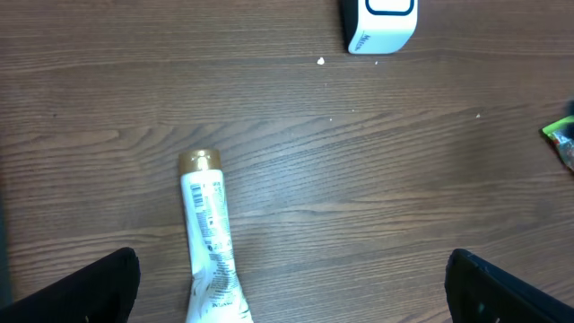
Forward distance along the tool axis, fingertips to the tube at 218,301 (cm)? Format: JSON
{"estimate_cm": 13.8}
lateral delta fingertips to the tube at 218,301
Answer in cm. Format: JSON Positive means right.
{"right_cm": -7.3}
